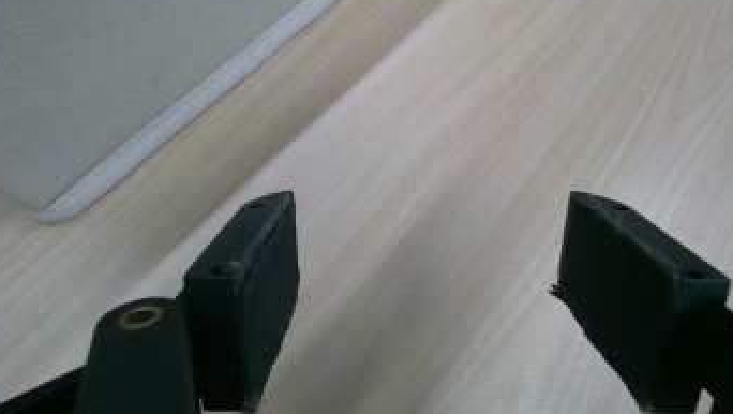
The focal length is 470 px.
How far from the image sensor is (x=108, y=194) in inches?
6.85

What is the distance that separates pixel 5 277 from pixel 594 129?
23.1 cm

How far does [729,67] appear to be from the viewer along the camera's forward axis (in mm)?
215

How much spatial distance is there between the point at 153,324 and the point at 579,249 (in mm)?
79

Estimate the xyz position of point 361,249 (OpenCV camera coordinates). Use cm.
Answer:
(-0.2, 1.6, 17.3)

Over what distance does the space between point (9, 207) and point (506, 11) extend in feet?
0.723

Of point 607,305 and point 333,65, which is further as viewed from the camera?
point 333,65

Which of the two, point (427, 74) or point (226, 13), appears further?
point (427, 74)

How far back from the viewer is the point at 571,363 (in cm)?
16.2

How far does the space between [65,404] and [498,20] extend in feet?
0.710

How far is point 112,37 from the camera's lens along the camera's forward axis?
0.445 ft

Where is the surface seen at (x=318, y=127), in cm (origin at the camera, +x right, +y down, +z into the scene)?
(-1.9, -3.2, 19.0)

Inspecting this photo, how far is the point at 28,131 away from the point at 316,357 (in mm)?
109

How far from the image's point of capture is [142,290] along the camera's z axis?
16.3 cm

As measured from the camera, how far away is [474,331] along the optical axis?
0.540ft

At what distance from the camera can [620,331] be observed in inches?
3.16

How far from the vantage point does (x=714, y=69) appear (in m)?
0.214

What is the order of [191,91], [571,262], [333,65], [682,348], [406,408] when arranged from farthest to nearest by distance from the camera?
[333,65] → [191,91] → [406,408] → [571,262] → [682,348]

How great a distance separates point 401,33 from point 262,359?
0.170 metres

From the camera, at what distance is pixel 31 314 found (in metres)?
0.158

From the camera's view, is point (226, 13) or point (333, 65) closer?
point (226, 13)

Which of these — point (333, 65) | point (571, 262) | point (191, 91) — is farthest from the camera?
point (333, 65)

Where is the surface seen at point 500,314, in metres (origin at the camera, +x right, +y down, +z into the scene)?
(0.049, 0.039, 0.167)
